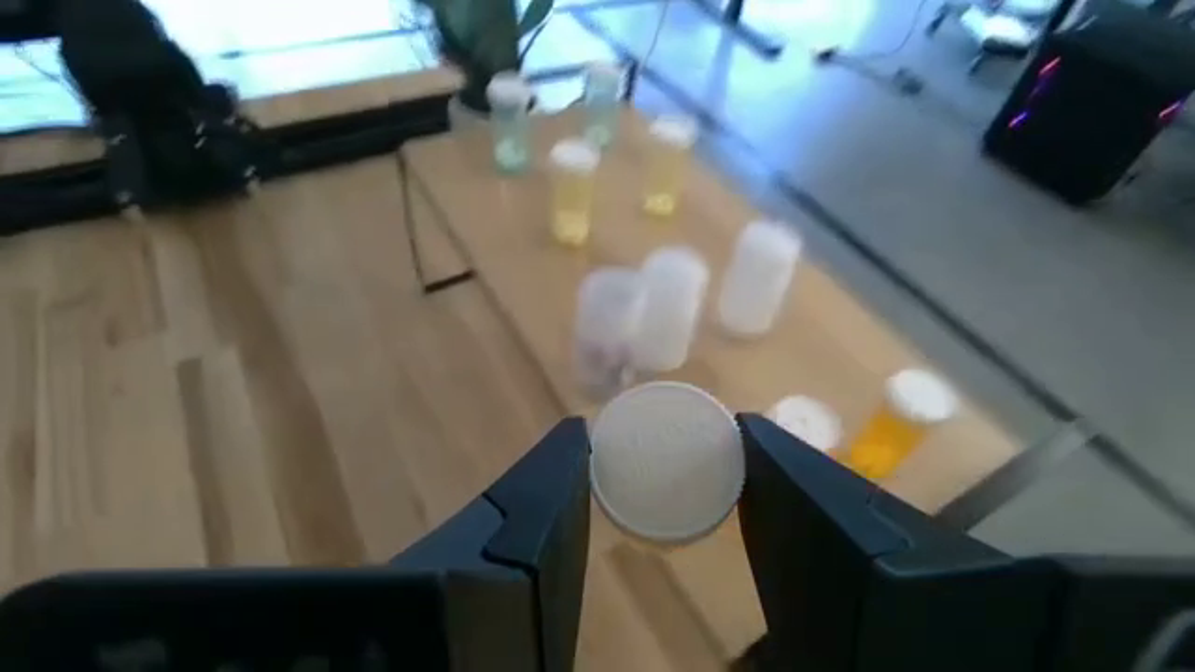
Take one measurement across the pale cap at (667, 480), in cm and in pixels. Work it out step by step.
Actual span ≈ 2.6 cm
Opposite edges: (663, 381), (670, 545)
Span in the image = √((670 − 663)² + (545 − 381)²) = 164 px
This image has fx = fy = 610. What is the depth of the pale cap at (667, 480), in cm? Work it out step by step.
Distance from the camera = focal length × actual span / span in the image = 610 × 2.6 / 164 = 9.7 cm
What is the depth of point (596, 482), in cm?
9.5
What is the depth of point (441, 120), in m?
0.72
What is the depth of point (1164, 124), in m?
2.07
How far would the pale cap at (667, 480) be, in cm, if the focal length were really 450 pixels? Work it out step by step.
Distance from the camera = focal length × actual span / span in the image = 450 × 2.6 / 164 = 7.1 cm
